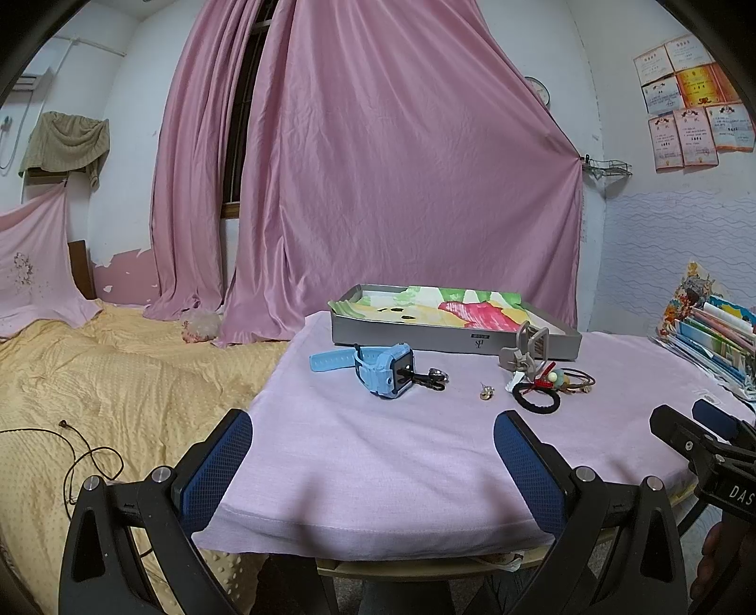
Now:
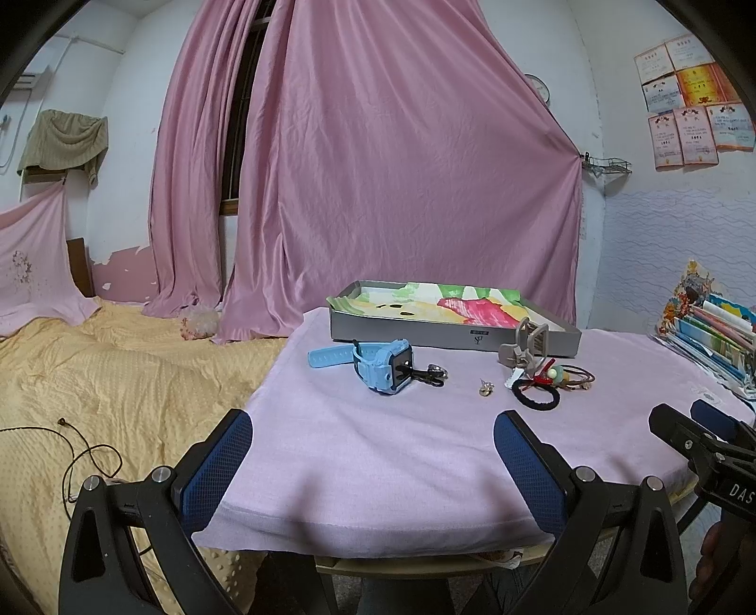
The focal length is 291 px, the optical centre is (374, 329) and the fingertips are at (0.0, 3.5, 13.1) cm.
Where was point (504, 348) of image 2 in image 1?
[505, 352]
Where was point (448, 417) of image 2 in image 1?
[449, 420]
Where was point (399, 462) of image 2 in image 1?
[400, 466]
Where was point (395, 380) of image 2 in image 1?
[396, 384]
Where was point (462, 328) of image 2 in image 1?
[463, 332]
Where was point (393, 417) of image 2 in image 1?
[395, 421]
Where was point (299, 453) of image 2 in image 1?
[300, 456]
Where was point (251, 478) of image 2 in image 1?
[253, 481]
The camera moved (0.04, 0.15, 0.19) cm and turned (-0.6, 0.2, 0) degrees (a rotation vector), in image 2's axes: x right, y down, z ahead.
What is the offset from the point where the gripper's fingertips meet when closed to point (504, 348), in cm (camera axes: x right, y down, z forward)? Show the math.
In image 1: (505, 352)
Lens distortion: small
Without the rotation = (505, 352) rotated by (0.6, -0.2, 0) degrees = (504, 349)
Shift in y = 349 − 348 = 1 px, too small to triangulate
Depth ≈ 31.2 cm
Right of the camera ≈ 15.1 cm
Down from the camera ≈ 2.1 cm
Offset = (right, down, depth) − fingertips = (15.1, 2.1, 31.2) − (0.0, 3.5, 13.1) = (15.1, -1.4, 18.1) cm
If I closed now, would that point be between the fingertips? no
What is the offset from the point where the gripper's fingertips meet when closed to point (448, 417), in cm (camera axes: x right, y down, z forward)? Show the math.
In image 1: (449, 420)
Lens distortion: small
Without the rotation = (449, 420) rotated by (0.6, -0.2, 0) degrees = (448, 417)
Shift in x = 448 − 448 = 0 px, too small to triangulate
Depth ≈ 22.3 cm
Right of the camera ≈ 6.0 cm
Down from the camera ≈ 7.0 cm
Offset = (right, down, depth) − fingertips = (6.0, 7.0, 22.3) − (0.0, 3.5, 13.1) = (6.0, 3.5, 9.2) cm
If I closed now, would that point be between the fingertips? no
